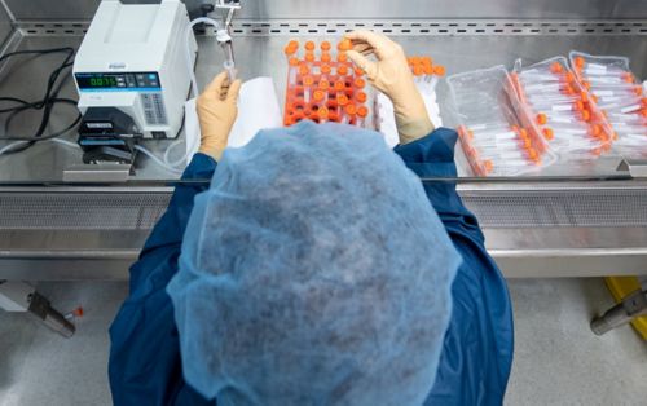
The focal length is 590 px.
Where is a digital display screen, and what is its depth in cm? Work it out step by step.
Pixel: (118, 82)
Endpoints: (76, 82), (158, 80)
Span in the image = sqrt((158 - 76)^2 + (82 - 80)^2) = 82 px
Actual span: about 14.6 cm
Distance = focal length * actual span / span in the image = 590 * 14.6 / 82 = 105.0 cm
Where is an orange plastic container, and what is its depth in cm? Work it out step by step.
Pixel: (324, 84)
Endpoints: (284, 48), (365, 122)
Span in the image = sqrt((365 - 284)^2 + (122 - 48)^2) = 110 px
Actual span: about 21.7 cm
Distance = focal length * actual span / span in the image = 590 * 21.7 / 110 = 116.4 cm
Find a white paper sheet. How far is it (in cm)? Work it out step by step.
Pixel: (247, 118)
Endpoints: (186, 138), (277, 98)
Span in the image = sqrt((277 - 186)^2 + (138 - 98)^2) = 99 px
Actual span: about 19.5 cm
Distance = focal length * actual span / span in the image = 590 * 19.5 / 99 = 116.2 cm
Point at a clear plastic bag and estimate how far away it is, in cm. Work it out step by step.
Pixel: (496, 126)
Endpoints: (463, 73), (526, 173)
Span in the image = sqrt((526 - 463)^2 + (173 - 73)^2) = 118 px
Actual span: about 24.1 cm
Distance = focal length * actual span / span in the image = 590 * 24.1 / 118 = 120.5 cm
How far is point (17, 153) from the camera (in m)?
1.167
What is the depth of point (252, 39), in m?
1.341
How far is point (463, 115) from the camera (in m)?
1.237
